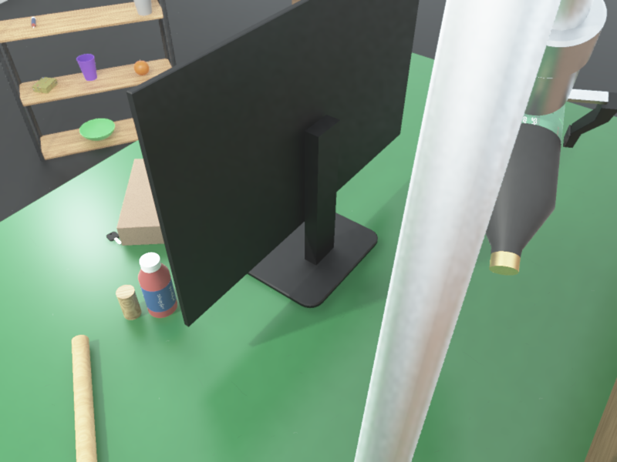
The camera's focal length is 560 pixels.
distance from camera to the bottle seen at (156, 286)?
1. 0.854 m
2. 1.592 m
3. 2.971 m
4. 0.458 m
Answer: 1
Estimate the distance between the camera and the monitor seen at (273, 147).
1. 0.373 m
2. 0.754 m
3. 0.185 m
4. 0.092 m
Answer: 2
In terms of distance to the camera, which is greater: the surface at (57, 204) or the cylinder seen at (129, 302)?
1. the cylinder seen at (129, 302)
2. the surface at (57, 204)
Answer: 2
